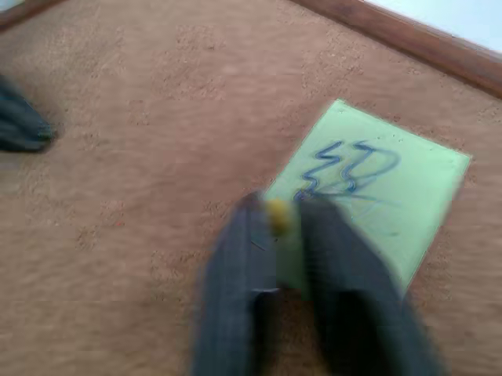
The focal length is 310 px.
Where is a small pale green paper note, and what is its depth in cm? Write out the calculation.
Position in the image: (394, 180)
Endpoints: (306, 136), (439, 225)
Apparent size = sqrt((439 - 306)^2 + (225 - 136)^2) = 160 px
Actual size ≈ 5.6 cm
Depth = focal length * actual size / apparent size = 310 * 5.6 / 160 = 10.8 cm
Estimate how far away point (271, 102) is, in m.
0.136
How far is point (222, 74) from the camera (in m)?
0.148
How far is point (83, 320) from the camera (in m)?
0.095
